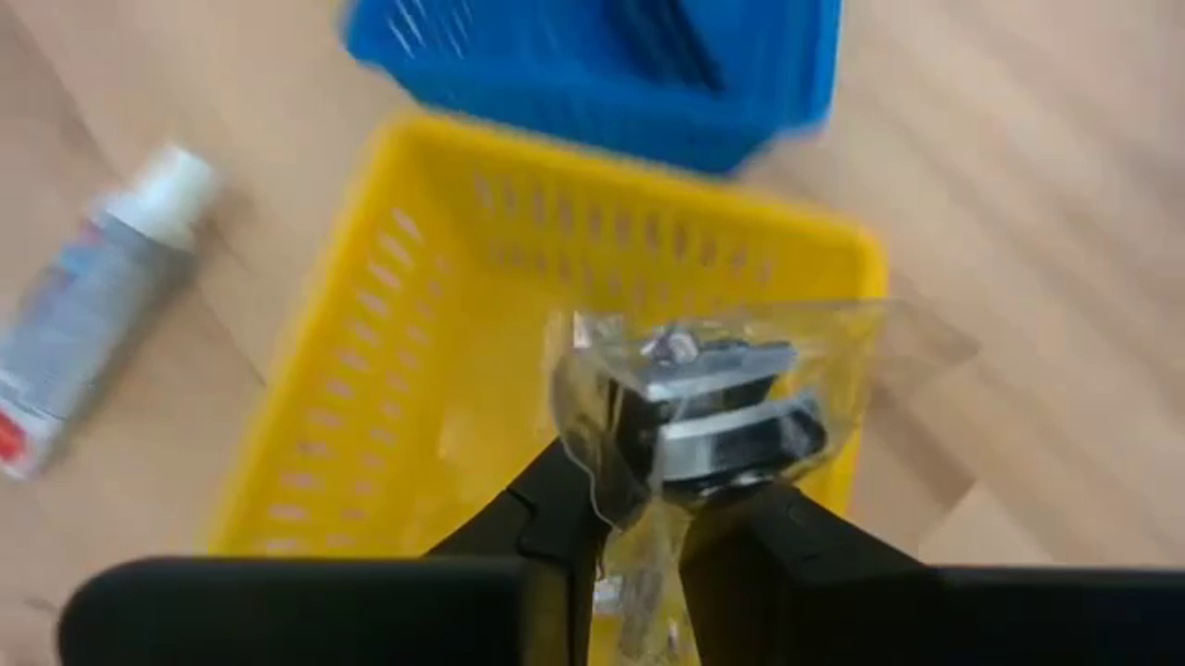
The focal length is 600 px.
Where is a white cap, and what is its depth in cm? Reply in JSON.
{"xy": [162, 206], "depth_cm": 17.4}
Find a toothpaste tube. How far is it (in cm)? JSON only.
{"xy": [121, 267], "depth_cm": 16.9}
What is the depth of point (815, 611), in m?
0.05
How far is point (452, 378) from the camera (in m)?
0.18
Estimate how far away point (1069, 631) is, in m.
0.04
